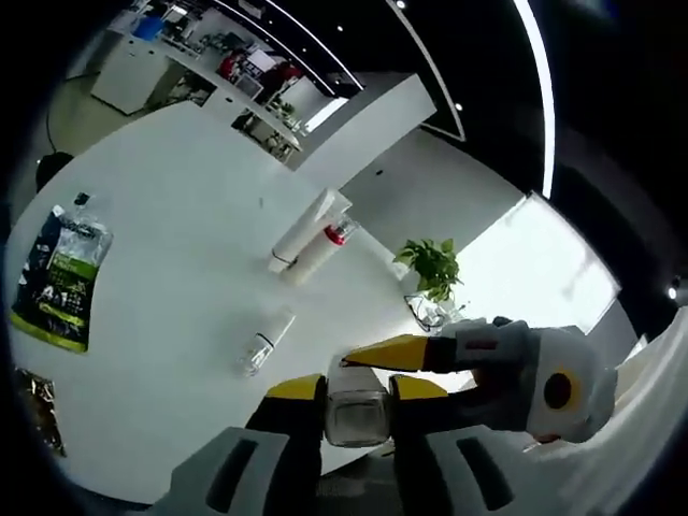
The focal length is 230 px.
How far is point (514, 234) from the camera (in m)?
2.19
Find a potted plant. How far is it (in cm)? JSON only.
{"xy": [433, 263], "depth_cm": 114.5}
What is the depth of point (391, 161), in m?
3.38
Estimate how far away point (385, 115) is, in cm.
231.6
